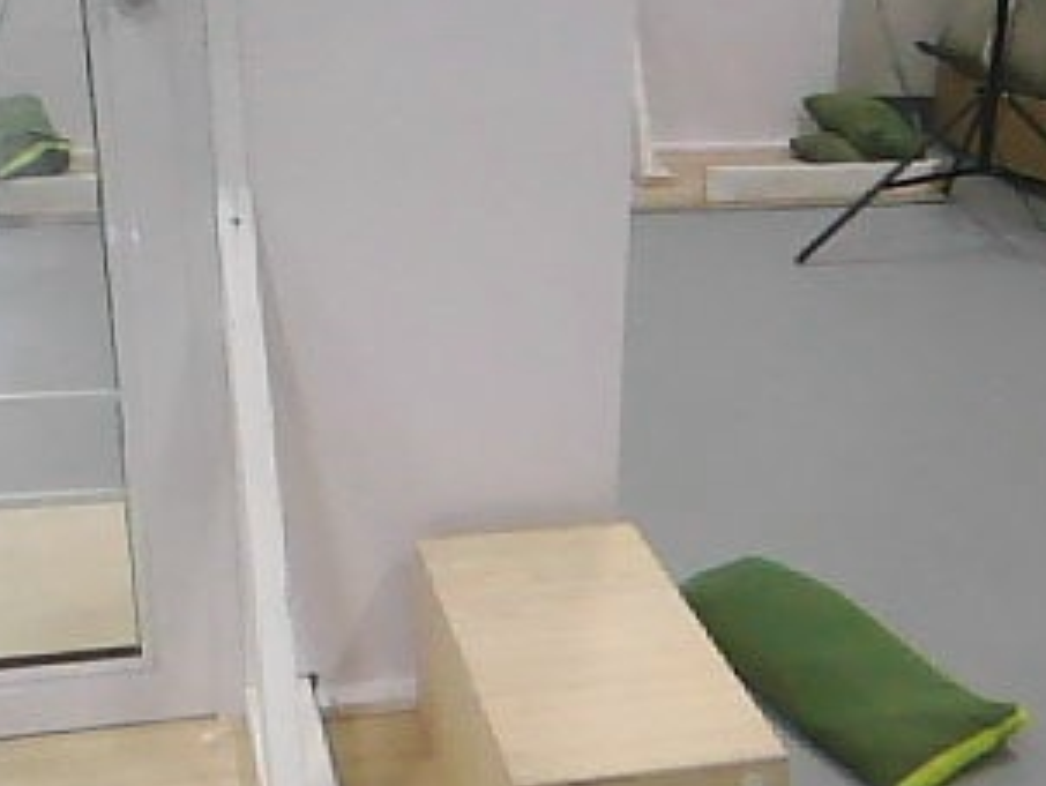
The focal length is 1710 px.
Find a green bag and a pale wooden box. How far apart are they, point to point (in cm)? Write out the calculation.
Green bag: pixel (808, 649), depth ≈ 197.6 cm
Pale wooden box: pixel (600, 742), depth ≈ 144.9 cm
Gap in the image plane ≈ 22.8 cm
Depth gap = 197.6 - 144.9 = 52.7 cm
Straight-line distance = √(gap in the image plane² + depth gap²) = √(22.8² + 52.7²) = 57.4 cm
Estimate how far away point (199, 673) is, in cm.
182.1
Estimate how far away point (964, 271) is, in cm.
373.4
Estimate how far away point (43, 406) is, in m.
1.679
